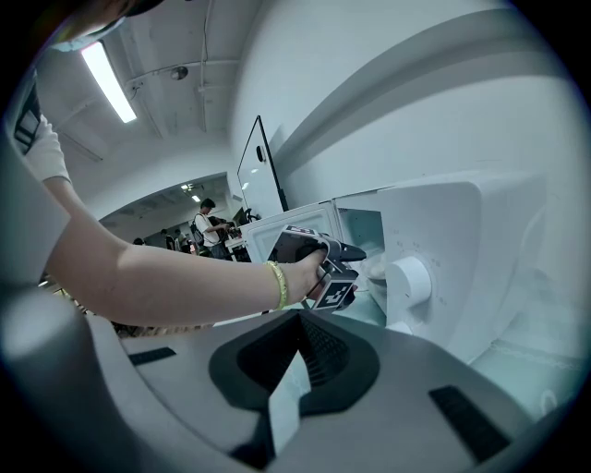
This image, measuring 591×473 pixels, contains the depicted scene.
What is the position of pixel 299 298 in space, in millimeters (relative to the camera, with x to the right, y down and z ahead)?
(3, 81, 180)

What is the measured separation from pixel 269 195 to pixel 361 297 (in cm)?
96.0

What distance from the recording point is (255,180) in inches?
48.27

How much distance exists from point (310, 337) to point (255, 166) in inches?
51.28

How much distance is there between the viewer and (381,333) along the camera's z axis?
62 mm

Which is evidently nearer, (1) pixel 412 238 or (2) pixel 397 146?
(1) pixel 412 238

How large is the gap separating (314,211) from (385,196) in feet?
1.163

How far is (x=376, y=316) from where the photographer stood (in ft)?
0.855

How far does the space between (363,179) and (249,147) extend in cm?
102.3

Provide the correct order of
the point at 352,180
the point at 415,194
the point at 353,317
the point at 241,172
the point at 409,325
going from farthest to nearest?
1. the point at 241,172
2. the point at 352,180
3. the point at 353,317
4. the point at 409,325
5. the point at 415,194

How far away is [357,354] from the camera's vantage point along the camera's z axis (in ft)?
0.163

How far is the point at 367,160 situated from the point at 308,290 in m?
0.719

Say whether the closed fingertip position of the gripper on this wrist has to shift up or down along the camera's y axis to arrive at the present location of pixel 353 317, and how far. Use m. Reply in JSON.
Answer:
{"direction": "down", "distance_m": 0.128}

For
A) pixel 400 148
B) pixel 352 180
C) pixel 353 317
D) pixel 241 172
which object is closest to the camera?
pixel 353 317

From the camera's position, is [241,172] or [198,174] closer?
[241,172]

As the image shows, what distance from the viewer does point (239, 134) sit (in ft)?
5.422

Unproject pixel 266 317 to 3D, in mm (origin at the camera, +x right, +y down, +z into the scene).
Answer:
(-22, 55, 90)

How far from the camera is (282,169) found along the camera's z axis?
1.317m

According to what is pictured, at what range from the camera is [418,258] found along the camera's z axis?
82 mm

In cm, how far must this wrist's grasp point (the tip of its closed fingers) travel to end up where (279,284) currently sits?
6.0

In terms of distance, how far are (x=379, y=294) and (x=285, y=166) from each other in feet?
4.268

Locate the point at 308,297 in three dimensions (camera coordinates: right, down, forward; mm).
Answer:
(16, 83, 188)

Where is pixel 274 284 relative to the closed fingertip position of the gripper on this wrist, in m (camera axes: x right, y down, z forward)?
(-0.020, 0.001, 0.056)

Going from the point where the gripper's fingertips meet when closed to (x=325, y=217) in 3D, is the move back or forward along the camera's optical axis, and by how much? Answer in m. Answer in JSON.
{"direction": "forward", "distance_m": 0.354}

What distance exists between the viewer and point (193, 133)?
2017mm

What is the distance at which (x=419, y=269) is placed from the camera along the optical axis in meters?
0.078

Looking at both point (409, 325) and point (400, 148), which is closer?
point (409, 325)
